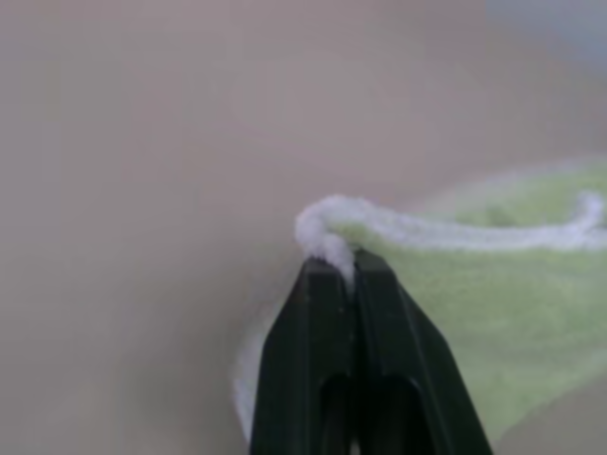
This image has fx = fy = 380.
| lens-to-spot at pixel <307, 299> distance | 0.069m |
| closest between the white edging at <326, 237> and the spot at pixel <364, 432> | The spot at pixel <364, 432> |
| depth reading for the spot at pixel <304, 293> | 0.072m |
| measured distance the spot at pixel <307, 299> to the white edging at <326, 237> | 0.027m |
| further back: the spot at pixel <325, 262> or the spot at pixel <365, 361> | The spot at pixel <325, 262> |
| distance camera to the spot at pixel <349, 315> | 0.071m |
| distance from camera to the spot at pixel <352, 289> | 0.076m |
